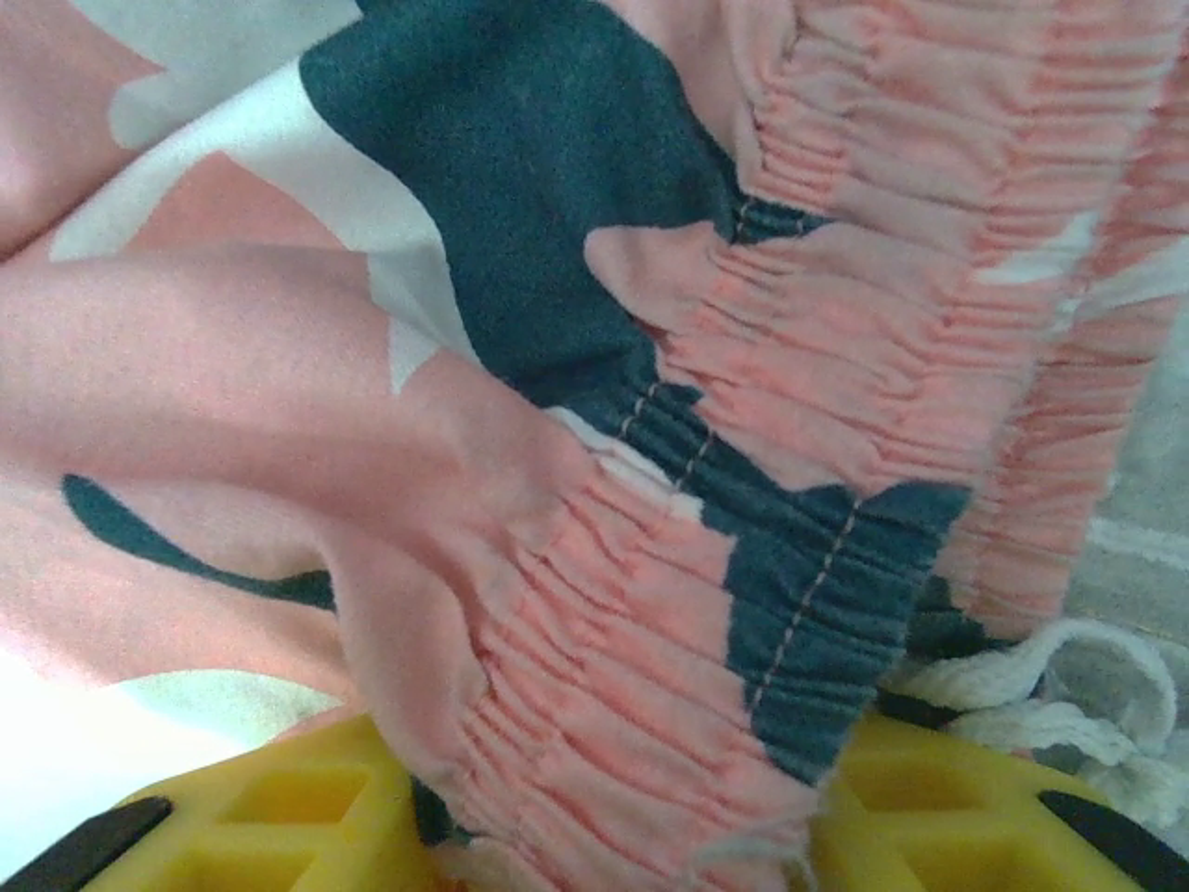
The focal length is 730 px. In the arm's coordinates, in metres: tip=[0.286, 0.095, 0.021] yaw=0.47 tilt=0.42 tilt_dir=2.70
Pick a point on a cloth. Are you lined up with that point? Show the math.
Cloth: pixel (534, 381)
Where the gripper would land: (605, 721)
Offset right in the picture: about -0.004 m
Offset up in the picture: about 0.045 m
Picture right, in the arm's axes = (cos(yaw), sin(yaw)) = (cos(0.47), sin(0.47)) = (0.892, 0.453)
Picture up, in the arm's axes = (-sin(yaw), cos(yaw)) = (-0.453, 0.892)
Move = offset right * picture right + offset up * picture up = -0.004 * (0.892, 0.453) + 0.045 * (-0.453, 0.892) = (-0.024, 0.038) m
Goal = tip + move = (0.286, 0.095) + (-0.024, 0.038) = (0.262, 0.133) m
Distance to move = sqrt((-0.024)^2 + 0.038^2) = 0.045 m
Lined up (within 0.02 m)? 0.045 >= 0.02, so no
